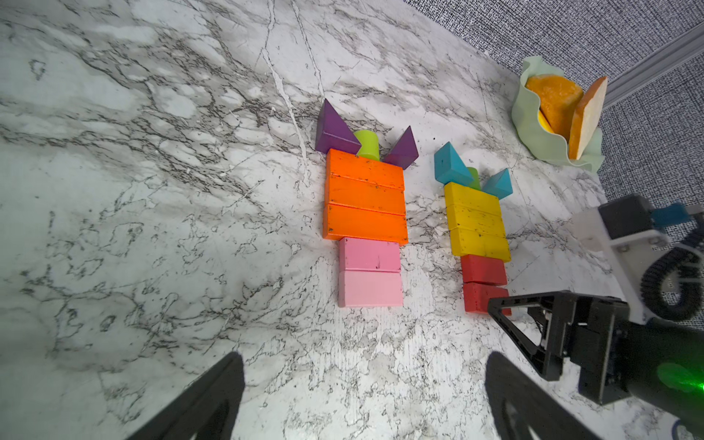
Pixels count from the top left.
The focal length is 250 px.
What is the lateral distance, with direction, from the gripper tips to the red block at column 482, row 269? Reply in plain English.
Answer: About 0.145 m to the right.
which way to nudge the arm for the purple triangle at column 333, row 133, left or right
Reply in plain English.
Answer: I'm going with left.
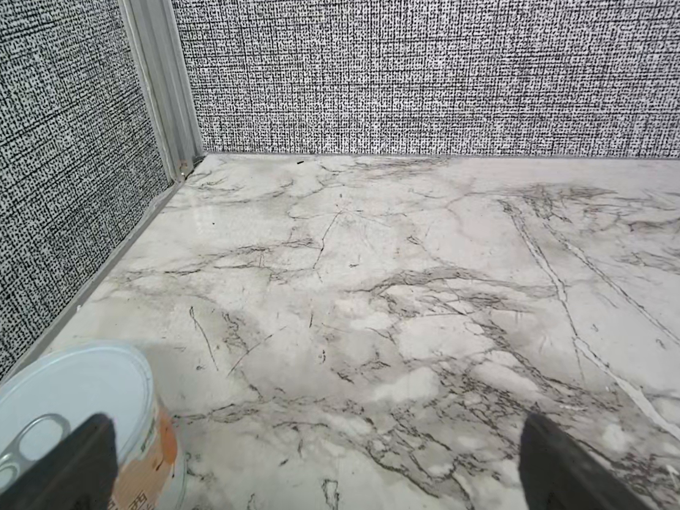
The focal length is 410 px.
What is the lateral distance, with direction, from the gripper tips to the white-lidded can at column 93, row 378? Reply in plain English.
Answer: About 0.096 m to the left.
